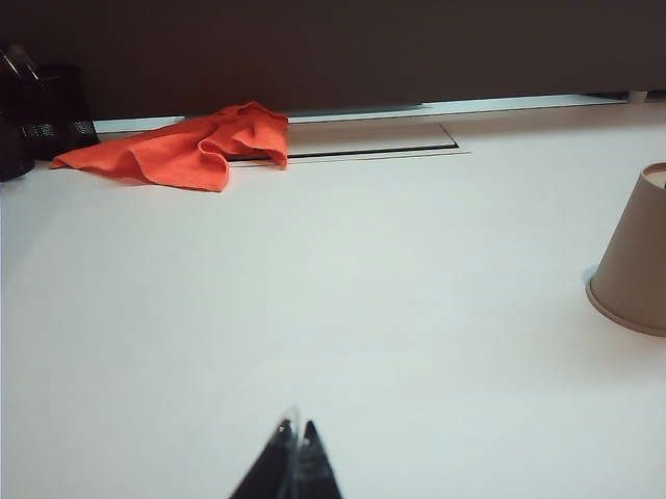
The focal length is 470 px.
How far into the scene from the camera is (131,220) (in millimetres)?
455

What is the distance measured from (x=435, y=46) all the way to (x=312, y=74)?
6.62 inches

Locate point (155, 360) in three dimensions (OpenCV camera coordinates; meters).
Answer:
(-0.118, 0.069, 0.300)

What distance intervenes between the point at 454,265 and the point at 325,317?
0.117m

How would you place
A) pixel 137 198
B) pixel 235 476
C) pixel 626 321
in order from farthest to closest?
pixel 137 198, pixel 626 321, pixel 235 476

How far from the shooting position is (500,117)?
680 mm

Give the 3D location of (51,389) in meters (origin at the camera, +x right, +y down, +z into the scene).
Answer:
(-0.173, 0.083, 0.283)

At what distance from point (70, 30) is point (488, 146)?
536mm

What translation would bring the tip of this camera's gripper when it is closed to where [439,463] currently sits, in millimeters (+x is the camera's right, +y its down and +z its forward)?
(58, 67, 140)

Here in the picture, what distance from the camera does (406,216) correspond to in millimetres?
447

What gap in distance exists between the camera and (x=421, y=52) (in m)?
0.637

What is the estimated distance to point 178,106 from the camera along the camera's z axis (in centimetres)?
65.1

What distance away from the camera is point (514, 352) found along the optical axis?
296 mm

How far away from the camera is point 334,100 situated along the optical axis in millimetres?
665

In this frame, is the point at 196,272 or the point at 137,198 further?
the point at 137,198

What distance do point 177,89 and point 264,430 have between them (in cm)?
52.7

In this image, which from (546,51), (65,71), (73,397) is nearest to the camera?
(73,397)

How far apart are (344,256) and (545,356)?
0.170 metres

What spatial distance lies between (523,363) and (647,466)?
3.11 inches

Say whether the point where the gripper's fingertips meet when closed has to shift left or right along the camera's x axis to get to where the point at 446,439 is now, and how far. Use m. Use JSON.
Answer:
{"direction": "right", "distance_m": 0.064}

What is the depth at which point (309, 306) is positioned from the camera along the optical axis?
340 mm

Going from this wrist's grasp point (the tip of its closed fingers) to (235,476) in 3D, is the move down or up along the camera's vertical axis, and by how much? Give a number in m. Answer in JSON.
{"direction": "down", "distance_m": 0.073}

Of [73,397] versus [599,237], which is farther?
[599,237]

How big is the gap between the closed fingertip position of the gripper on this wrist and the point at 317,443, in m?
0.164

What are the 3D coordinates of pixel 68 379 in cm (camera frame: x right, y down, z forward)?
(-16.7, 7.9, 28.9)

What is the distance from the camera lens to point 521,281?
14.05 inches

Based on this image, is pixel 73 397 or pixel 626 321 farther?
pixel 626 321
